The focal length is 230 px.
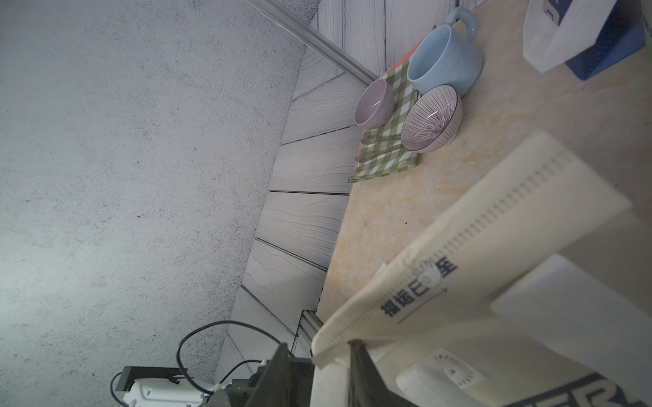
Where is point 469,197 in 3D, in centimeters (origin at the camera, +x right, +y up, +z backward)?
(3.9, 0.5, -6.1)

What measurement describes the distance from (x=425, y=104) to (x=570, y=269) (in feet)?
1.38

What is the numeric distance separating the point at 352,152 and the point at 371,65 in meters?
0.23

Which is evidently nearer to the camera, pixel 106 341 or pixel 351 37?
pixel 106 341

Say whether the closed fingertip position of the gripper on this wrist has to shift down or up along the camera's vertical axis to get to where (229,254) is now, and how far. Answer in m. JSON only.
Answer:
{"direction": "down", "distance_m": 0.042}

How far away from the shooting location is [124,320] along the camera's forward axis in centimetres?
49.9

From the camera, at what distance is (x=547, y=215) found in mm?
56

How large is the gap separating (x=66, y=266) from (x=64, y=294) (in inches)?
2.02

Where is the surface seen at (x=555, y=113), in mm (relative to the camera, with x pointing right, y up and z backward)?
(293, 121, -286)

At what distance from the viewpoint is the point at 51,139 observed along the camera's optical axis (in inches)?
17.09

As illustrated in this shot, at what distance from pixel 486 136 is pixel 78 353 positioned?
33.68 inches

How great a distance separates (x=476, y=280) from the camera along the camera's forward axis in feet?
0.23

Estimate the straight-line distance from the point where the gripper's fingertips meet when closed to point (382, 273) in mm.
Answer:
40

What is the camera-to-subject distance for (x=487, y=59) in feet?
1.27

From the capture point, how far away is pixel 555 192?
0.05m

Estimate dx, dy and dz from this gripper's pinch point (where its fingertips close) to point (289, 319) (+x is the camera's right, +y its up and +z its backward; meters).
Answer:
(-0.093, -0.228, -0.563)

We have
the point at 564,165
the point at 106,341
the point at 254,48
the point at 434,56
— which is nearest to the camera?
the point at 564,165

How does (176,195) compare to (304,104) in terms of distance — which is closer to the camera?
(176,195)

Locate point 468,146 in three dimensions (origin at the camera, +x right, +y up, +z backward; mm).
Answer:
(240, 106, -372)

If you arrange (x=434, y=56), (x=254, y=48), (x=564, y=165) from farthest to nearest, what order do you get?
(x=254, y=48) → (x=434, y=56) → (x=564, y=165)

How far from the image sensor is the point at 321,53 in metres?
0.64

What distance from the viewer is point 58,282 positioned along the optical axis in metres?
0.45

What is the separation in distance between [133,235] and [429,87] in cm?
65.5

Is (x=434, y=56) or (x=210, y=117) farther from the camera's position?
(x=210, y=117)

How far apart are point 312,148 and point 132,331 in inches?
23.49

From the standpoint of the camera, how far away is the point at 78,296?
18.21 inches

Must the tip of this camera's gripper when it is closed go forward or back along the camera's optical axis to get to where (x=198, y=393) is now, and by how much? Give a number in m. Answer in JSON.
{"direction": "forward", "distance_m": 0.189}
